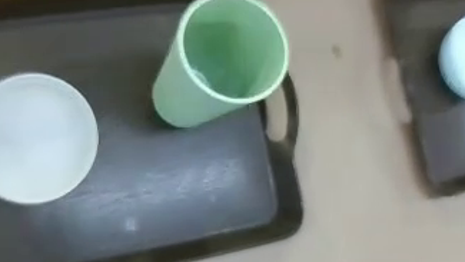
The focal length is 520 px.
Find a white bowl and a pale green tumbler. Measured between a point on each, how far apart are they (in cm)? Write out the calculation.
White bowl: at (30, 136), depth ≈ 46.7 cm
Pale green tumbler: at (221, 57), depth ≈ 47.3 cm
Offset across the image ≈ 19.1 cm
Depth offset = 47.3 - 46.7 = 0.6 cm
Straight-line distance = √(offset across the image² + depth offset²) = √(19.1² + 0.6²) = 19.1 cm
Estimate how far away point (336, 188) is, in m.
0.616
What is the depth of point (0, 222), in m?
0.468
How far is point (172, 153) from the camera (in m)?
0.543
